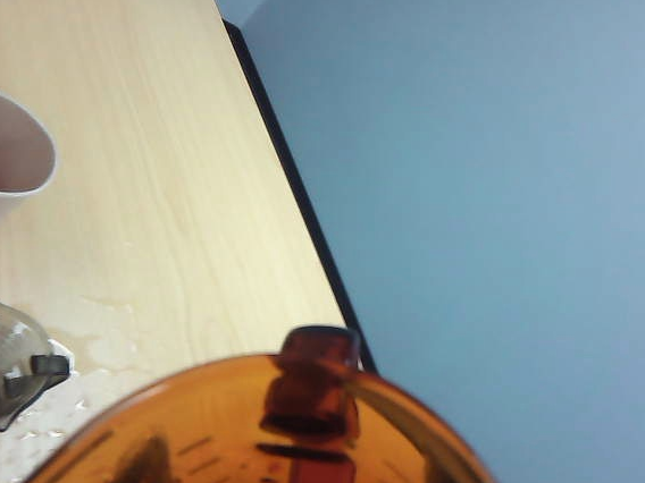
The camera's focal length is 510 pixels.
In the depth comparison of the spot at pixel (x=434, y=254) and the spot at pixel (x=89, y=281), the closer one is the spot at pixel (x=89, y=281).
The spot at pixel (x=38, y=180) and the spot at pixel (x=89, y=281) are 11cm apart.
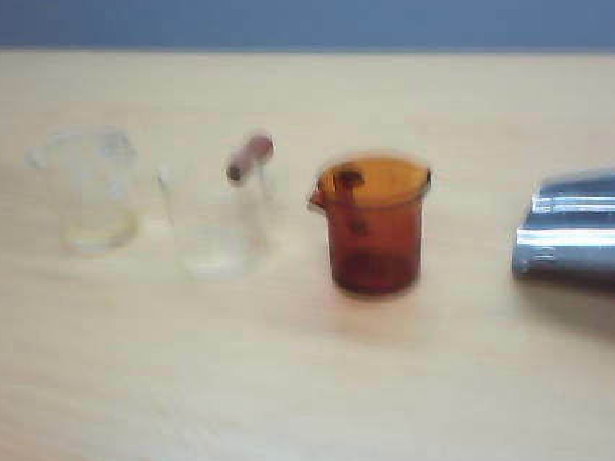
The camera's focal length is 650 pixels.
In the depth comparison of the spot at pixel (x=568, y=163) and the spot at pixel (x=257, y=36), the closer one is the spot at pixel (x=568, y=163).
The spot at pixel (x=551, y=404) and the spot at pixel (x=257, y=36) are 58cm apart.
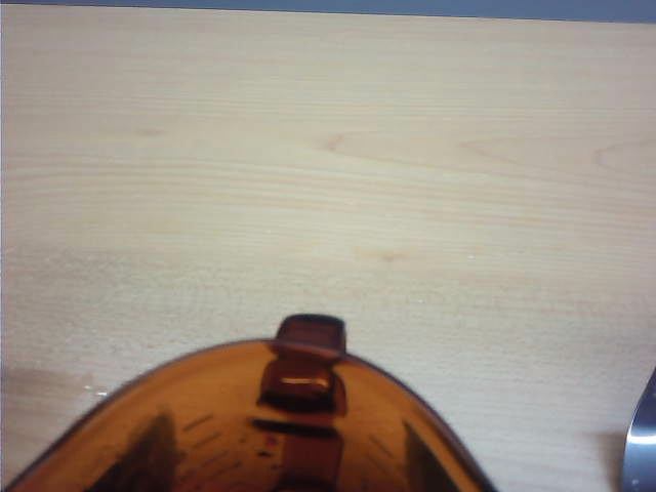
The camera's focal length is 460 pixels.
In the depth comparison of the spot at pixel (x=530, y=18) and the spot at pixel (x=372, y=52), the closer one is the spot at pixel (x=372, y=52).
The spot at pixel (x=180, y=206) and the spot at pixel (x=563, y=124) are 20cm apart.
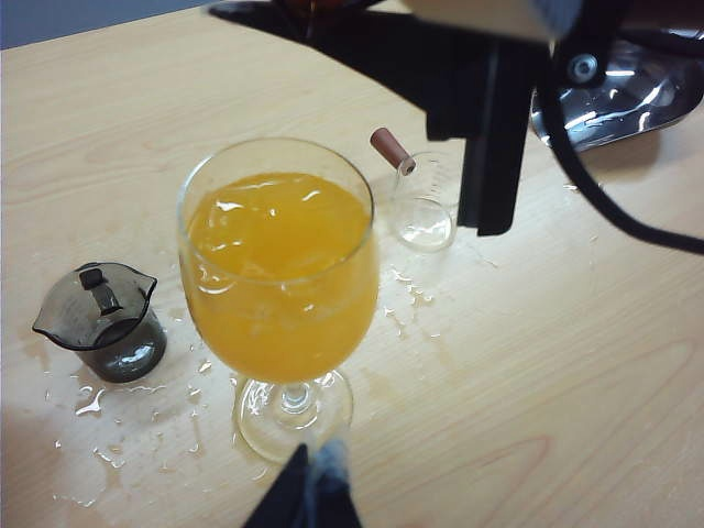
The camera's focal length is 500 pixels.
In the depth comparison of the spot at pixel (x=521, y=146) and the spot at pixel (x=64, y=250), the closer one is the spot at pixel (x=521, y=146).
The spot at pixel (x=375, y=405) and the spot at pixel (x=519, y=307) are 14cm apart.
